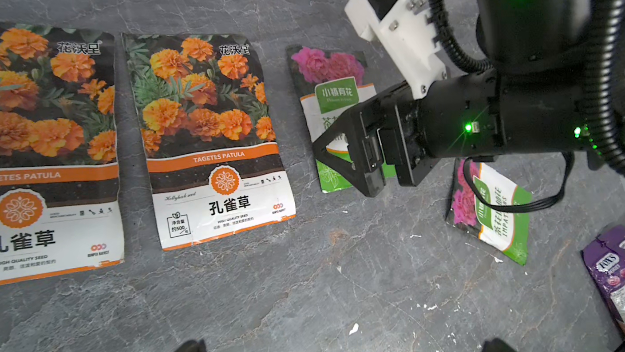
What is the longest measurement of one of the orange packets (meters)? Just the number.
0.173
